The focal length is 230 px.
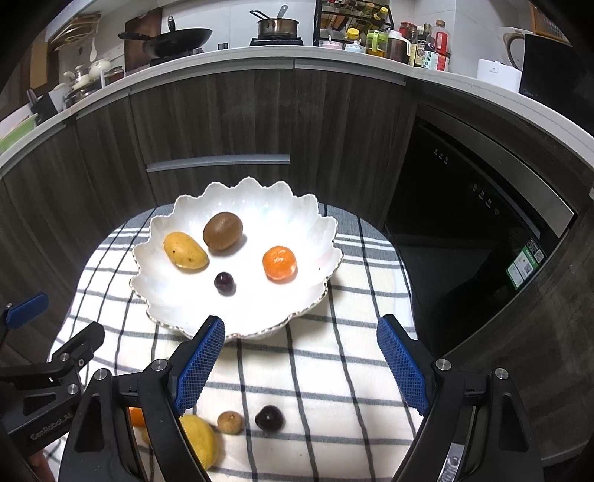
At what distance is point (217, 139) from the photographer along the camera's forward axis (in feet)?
2.24

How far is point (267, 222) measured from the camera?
0.38 metres

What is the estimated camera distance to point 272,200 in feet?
1.23

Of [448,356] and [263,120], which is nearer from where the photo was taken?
[448,356]

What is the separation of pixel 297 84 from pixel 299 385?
0.74 metres

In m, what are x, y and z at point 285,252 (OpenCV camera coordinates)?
(-0.019, -0.004, 0.301)

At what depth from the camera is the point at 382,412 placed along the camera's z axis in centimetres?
19.9

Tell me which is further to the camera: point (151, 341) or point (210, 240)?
point (210, 240)

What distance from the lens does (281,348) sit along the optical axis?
0.841ft

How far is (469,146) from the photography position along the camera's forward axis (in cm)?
36.0

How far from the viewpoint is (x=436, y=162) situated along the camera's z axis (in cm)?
50.9

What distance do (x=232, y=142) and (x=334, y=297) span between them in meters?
0.66

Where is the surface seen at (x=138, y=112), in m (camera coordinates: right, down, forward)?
(-0.586, -0.520, 0.546)

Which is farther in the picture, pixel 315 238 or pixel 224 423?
pixel 315 238

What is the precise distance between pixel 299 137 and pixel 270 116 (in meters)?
0.12

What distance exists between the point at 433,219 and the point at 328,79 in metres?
0.52

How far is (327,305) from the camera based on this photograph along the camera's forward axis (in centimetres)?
30.0
